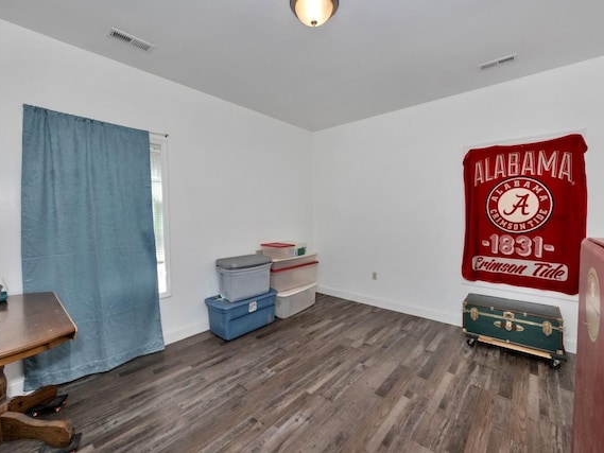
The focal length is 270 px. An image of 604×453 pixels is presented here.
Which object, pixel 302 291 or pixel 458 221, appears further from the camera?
pixel 302 291

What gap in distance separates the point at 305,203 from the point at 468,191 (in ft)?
7.58

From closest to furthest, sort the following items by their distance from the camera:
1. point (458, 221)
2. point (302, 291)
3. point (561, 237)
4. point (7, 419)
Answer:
point (7, 419), point (561, 237), point (458, 221), point (302, 291)

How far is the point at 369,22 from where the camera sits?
6.04 ft

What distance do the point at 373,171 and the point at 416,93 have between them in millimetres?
1098

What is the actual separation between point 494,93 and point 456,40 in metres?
1.08

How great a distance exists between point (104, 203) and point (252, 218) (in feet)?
5.13

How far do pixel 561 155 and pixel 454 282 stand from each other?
62.9 inches

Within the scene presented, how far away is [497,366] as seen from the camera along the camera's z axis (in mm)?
2234

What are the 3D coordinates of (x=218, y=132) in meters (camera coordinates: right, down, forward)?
(-0.95, -1.08, 3.15)

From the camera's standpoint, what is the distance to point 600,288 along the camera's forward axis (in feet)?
1.85

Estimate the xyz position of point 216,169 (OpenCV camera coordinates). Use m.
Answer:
(-0.97, -0.66, 3.14)

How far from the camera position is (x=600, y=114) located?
2.22 metres

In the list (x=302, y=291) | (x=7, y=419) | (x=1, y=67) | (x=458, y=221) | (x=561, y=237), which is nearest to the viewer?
(x=7, y=419)

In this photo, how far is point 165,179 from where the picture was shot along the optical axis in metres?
2.76

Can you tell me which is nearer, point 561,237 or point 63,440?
point 63,440

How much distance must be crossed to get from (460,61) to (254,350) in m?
3.25

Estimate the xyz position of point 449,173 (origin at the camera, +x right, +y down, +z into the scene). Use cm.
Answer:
(173, -62, 306)

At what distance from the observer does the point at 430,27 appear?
1.87m

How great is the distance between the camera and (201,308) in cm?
304

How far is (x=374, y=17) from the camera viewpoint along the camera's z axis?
70.5 inches

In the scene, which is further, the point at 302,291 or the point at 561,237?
the point at 302,291

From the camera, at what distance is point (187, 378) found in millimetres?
2240
